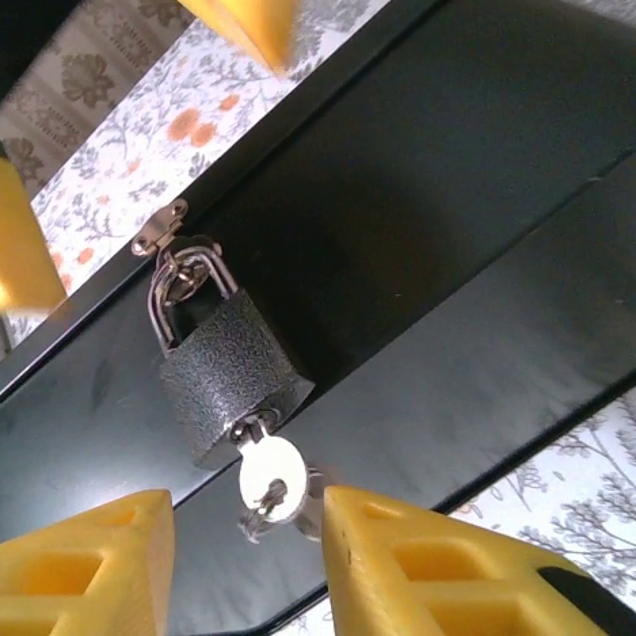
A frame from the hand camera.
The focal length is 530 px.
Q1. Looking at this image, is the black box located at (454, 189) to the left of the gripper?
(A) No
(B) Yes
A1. A

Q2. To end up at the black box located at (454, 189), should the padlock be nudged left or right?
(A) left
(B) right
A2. B

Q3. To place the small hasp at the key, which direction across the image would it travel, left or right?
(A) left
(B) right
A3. B

